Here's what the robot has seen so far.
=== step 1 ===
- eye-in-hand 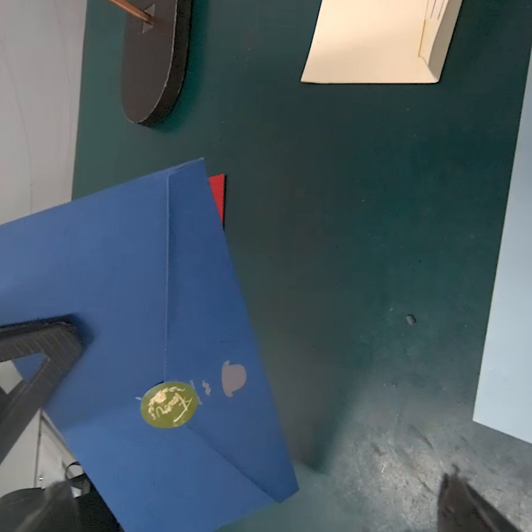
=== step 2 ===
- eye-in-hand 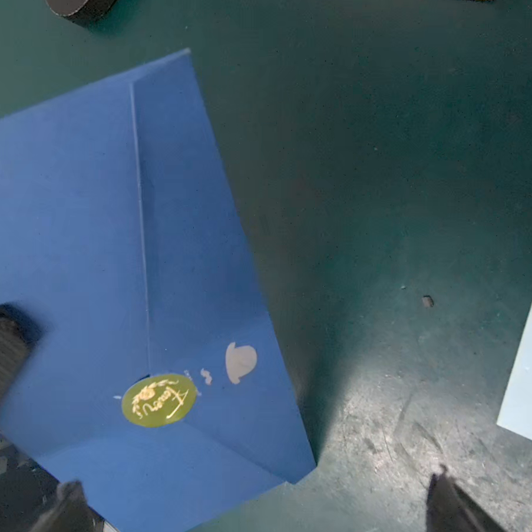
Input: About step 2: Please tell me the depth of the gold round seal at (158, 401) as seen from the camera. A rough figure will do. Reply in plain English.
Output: Along the camera's viewing axis, the gold round seal at (158, 401) is 7 inches out.
